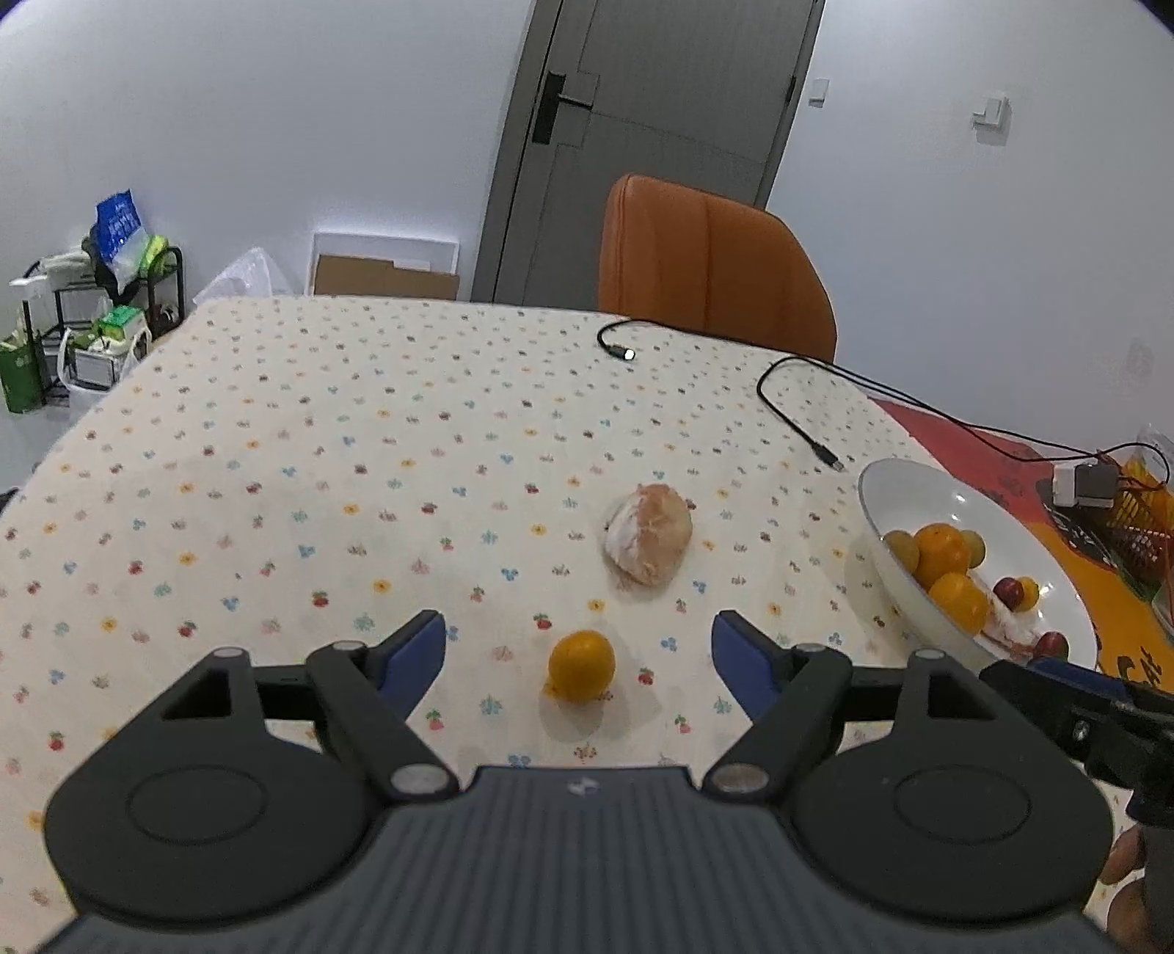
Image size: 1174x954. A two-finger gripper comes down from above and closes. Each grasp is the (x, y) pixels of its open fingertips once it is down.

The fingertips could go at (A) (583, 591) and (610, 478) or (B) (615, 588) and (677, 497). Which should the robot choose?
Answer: B

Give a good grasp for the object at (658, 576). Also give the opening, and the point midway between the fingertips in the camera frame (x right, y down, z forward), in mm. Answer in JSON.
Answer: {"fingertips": [[580, 556], [700, 511]], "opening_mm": 84, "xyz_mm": [32, 21, 267]}

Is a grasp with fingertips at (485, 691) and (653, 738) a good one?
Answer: No

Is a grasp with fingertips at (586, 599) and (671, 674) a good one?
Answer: No

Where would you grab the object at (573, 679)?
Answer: [[522, 651], [635, 695]]

